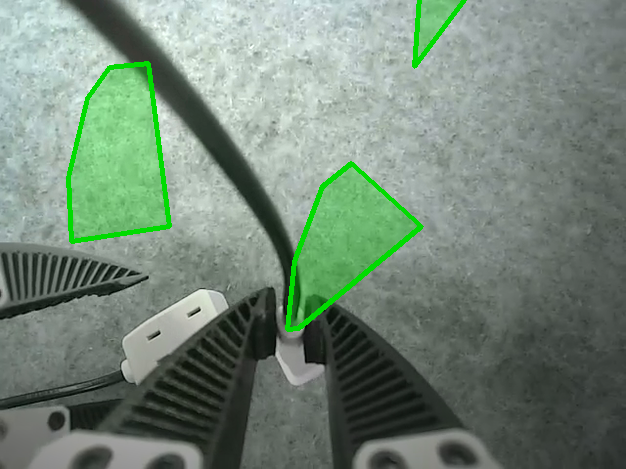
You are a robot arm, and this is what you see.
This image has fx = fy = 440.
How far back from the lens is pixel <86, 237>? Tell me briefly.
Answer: 9.7 inches from the camera.
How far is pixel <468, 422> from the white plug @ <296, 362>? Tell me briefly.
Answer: The distance is about 4.3 inches.
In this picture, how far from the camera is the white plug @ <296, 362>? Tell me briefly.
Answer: Close to 5.5 inches.
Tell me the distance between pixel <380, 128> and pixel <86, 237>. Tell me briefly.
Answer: Somewhere around 6.8 inches.
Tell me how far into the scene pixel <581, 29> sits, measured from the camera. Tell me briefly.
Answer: About 10.0 inches from the camera.
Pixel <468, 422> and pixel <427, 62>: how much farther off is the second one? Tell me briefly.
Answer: Something like 2.2 inches.
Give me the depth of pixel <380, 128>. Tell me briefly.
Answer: About 9.8 inches from the camera.
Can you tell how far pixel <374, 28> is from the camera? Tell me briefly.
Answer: 10.6 inches, roughly.
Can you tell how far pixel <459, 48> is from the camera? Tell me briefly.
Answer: 10.2 inches, roughly.
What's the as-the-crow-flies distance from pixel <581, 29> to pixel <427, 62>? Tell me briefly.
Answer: Around 3.5 inches, point to point.
